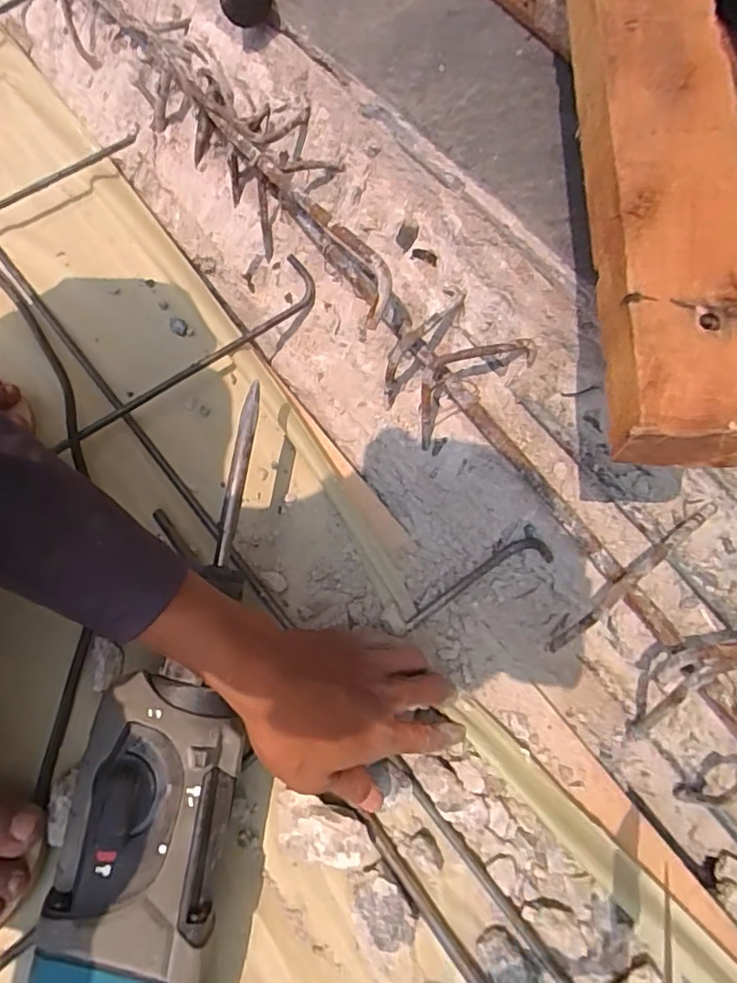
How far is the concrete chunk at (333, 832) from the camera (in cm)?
36.5
